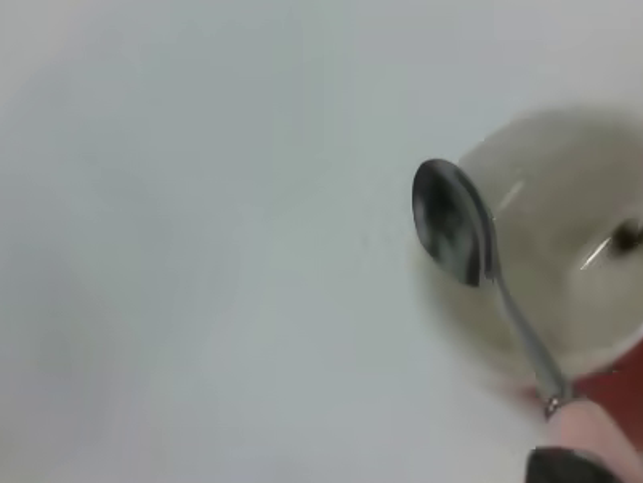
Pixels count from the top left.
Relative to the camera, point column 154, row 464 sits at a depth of 44.8 cm.
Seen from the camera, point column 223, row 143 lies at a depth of 49.1 cm.
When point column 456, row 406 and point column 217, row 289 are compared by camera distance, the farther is point column 217, row 289.
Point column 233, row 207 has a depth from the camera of 47.0 cm.
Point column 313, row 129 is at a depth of 45.2 cm.
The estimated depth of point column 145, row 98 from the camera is 55.1 cm.
